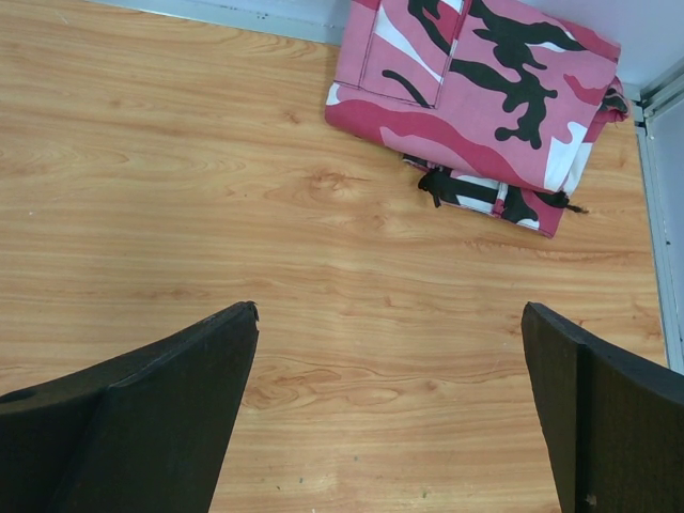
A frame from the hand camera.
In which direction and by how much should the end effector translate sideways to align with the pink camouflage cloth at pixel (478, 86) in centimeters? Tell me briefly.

Roughly 6.9 cm right for the pink camouflage cloth.

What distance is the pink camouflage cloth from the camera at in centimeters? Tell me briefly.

I'd say 40.8 cm.

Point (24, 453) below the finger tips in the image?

Yes.

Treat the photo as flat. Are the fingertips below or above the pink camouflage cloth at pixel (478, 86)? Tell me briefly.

The fingertips appear below the pink camouflage cloth at pixel (478, 86) in the photo.

